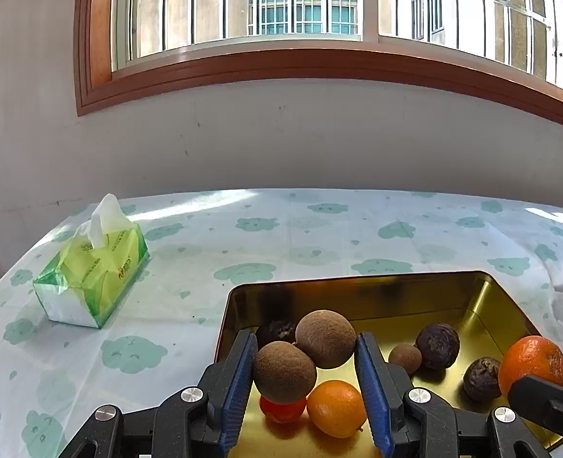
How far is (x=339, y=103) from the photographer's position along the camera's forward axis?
1.935 feet

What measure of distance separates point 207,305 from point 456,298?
0.804 ft

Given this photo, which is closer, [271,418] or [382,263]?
[271,418]

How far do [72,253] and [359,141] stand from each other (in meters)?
0.57

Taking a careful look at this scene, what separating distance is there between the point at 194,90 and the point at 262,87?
15.7 centimetres

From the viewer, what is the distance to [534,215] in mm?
459

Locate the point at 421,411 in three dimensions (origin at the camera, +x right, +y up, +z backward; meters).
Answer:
(0.038, -0.049, -0.063)

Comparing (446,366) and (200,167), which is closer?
(446,366)

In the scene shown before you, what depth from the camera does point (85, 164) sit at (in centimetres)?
70.5

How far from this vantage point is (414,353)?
18.9 centimetres

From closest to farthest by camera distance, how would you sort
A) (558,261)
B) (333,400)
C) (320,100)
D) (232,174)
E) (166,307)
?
(333,400) → (166,307) → (558,261) → (320,100) → (232,174)

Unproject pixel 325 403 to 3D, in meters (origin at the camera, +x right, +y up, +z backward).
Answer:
(0.025, -0.103, -0.153)

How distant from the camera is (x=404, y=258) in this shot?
345 millimetres

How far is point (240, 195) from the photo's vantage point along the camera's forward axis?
0.55m

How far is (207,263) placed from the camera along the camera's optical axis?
0.35 metres

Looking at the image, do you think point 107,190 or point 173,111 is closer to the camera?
point 173,111

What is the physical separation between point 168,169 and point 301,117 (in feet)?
1.12

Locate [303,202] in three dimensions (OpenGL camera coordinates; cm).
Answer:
(3.8, 4.6, -51.0)

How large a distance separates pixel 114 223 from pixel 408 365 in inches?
12.52

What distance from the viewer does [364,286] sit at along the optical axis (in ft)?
0.78

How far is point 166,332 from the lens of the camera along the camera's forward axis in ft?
0.82

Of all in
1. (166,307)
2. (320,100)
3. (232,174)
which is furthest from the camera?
(232,174)

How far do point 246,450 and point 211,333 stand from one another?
116mm
